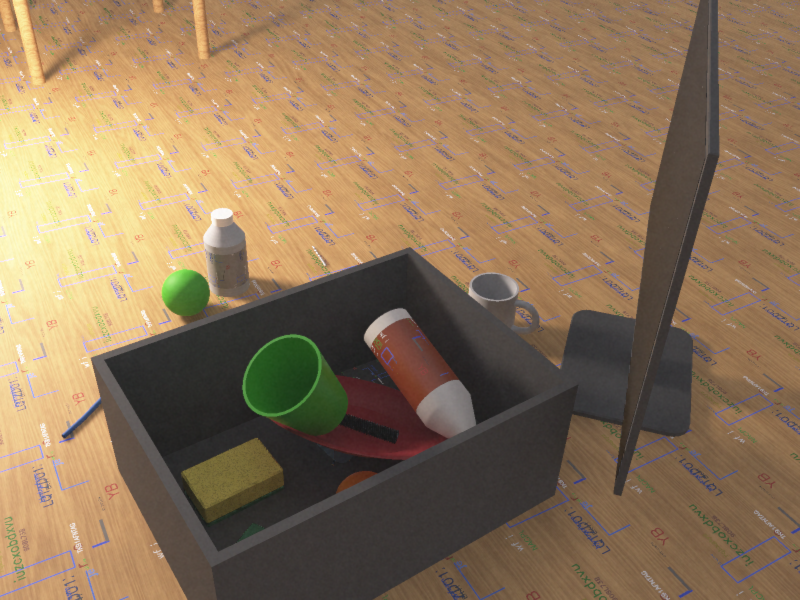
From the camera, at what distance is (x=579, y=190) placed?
152.2 centimetres

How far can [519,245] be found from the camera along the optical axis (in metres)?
1.365

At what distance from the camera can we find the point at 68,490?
926 millimetres

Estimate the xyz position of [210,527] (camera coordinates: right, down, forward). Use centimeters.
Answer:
(-20.3, 24.4, 88.9)

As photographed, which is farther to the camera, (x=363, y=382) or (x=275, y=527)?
(x=363, y=382)

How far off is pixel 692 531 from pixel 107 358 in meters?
0.653

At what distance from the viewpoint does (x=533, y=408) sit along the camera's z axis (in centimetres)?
81.5

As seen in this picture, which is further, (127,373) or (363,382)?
(363,382)

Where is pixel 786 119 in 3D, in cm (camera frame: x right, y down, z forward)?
(84.4, -39.4, 181.0)

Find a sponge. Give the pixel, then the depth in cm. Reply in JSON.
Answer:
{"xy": [232, 481], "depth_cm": 89.8}

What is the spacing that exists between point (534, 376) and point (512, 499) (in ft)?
0.441

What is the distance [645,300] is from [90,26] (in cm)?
176.2

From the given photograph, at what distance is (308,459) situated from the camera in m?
0.971

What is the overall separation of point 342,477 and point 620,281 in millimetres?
581

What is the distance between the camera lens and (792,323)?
1.218 metres

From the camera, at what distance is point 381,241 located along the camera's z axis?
1361mm

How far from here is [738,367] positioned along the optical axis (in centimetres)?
113.4

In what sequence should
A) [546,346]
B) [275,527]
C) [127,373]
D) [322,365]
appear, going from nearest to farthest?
[275,527], [322,365], [127,373], [546,346]
